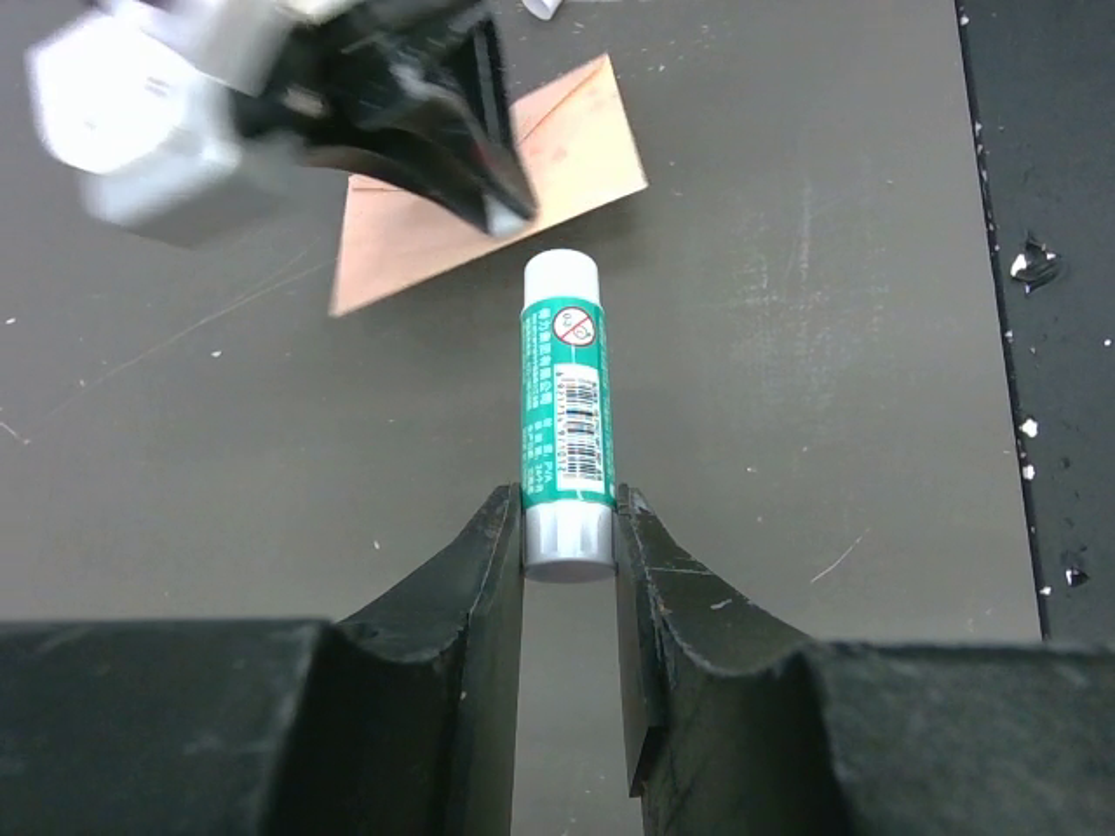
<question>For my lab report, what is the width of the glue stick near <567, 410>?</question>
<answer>~1.8 cm.</answer>
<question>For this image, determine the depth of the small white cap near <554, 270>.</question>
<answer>~15.5 cm.</answer>
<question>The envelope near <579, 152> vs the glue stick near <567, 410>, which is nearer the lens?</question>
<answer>The glue stick.</answer>
